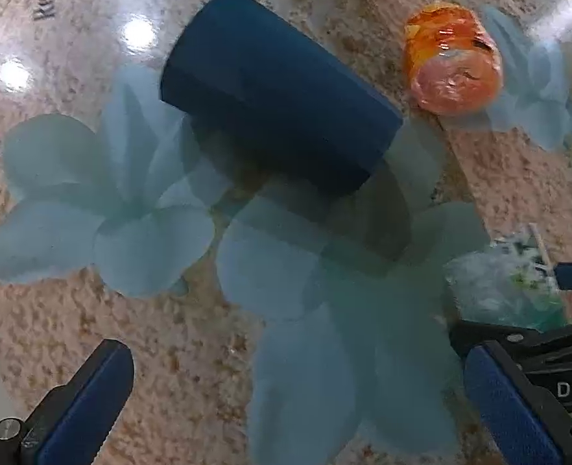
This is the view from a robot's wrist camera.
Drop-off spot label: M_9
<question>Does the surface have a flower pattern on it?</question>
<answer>Yes, it has large pale blue-green flowers on it.</answer>
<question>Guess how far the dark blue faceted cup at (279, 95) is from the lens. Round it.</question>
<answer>The depth is 7 inches.</answer>
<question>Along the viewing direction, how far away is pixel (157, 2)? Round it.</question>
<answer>Maybe 10 inches.</answer>
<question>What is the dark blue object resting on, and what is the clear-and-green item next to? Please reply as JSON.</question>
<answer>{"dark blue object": "on the flower-patterned surface", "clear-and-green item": "next to the black object"}</answer>
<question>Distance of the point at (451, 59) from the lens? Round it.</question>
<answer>Around 8 inches.</answer>
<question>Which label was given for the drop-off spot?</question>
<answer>M_9</answer>
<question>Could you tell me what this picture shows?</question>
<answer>A robot gripper's view of a speckled, flower-patterned surface holding a dark blue faceted object, a shiny orange item and a clear-and-green plastic-looking item near a black object.</answer>
